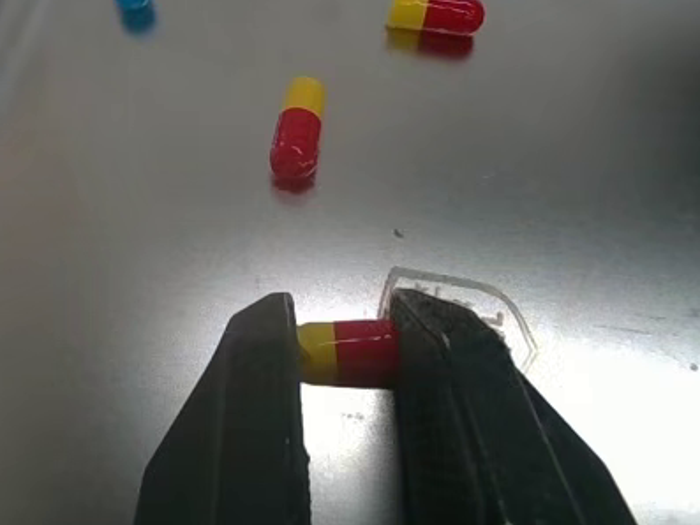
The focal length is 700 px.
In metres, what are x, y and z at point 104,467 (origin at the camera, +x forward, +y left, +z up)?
(0.092, 0.033, -0.028)

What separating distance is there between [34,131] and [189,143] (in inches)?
1.08

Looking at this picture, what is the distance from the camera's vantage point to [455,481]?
2.72 inches

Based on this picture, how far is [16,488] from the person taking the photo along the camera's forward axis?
0.090m

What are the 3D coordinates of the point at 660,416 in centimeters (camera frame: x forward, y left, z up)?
(10.2, -4.3, -2.2)

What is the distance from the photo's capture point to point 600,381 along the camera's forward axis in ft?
0.340

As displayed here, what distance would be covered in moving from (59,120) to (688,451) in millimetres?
111

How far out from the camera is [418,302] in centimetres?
9.6

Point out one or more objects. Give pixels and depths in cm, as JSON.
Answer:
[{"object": "red-yellow capsule", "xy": [346, 351], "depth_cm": 9.8}]

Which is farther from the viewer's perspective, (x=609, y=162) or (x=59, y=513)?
(x=609, y=162)

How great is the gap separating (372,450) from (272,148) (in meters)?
0.049

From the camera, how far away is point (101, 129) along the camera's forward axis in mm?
117

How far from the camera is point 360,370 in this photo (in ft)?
0.325

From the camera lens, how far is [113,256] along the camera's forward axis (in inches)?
4.19

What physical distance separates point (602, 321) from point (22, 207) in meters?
0.093

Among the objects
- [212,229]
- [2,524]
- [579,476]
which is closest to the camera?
[579,476]

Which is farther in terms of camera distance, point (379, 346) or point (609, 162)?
point (609, 162)

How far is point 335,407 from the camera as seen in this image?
0.323 feet
